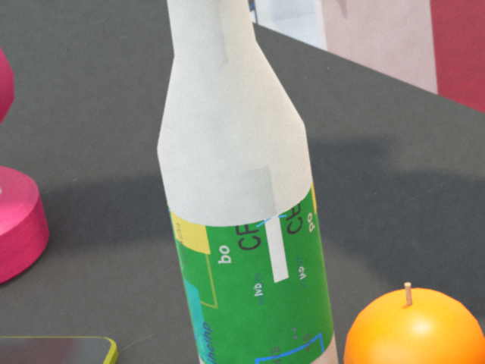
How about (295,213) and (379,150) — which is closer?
(295,213)

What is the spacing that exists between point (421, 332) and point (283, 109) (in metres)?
0.110

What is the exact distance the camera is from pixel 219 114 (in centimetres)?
50.5

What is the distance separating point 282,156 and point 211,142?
29mm

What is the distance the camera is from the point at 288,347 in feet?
1.804

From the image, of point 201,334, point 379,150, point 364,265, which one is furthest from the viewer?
point 379,150

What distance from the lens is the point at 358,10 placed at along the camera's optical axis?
2.151m

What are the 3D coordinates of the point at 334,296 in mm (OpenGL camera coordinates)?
(46, -58, -672)

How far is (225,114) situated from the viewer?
0.505m

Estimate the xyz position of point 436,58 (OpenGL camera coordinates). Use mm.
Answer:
(430, 275, -2956)

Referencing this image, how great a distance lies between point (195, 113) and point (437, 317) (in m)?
0.135

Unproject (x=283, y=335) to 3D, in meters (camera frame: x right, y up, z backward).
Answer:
(0.017, -0.063, -0.546)

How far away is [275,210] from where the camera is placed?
1.708 ft

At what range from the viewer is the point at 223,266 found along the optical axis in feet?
1.739

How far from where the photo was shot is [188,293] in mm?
557

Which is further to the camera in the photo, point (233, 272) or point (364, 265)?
point (364, 265)

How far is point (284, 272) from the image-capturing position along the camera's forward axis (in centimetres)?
53.4

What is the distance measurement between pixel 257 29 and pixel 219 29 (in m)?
0.505

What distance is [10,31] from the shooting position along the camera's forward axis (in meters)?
1.072

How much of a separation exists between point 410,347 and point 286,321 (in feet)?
0.170

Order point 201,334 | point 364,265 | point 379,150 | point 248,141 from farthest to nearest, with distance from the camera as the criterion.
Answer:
1. point 379,150
2. point 364,265
3. point 201,334
4. point 248,141

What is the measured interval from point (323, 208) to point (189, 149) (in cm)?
24.9
